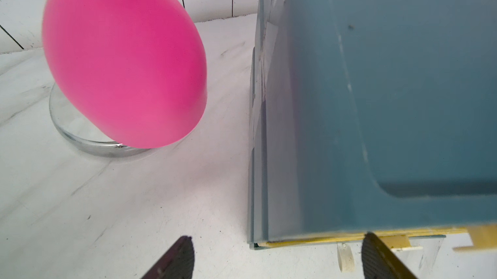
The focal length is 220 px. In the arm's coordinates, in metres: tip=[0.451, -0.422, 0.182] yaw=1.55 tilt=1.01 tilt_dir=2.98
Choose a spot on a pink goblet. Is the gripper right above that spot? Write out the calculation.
Pink goblet: pixel (124, 57)
Spot straight below the gripper: (237, 248)
Gap right in the picture ≈ -0.066 m
Gap up in the picture ≈ 0.061 m
Picture right, in the arm's axes = (cos(yaw), sin(yaw)) = (cos(1.55), sin(1.55)) = (0.021, 1.000)
Picture up, in the arm's axes = (-sin(yaw), cos(yaw)) = (-1.000, 0.021)
Move = gap right × picture right + gap up × picture up = -0.066 × (0.021, 1.000) + 0.061 × (-1.000, 0.021) = (-0.062, -0.065) m
New position = tip + move = (0.451, -0.422) + (-0.062, -0.065) = (0.389, -0.487) m
Length of the move = √((-0.062)² + (-0.065)²) = 0.090 m
Lined up (within 0.02 m)? 0.090 ≥ 0.02, so no
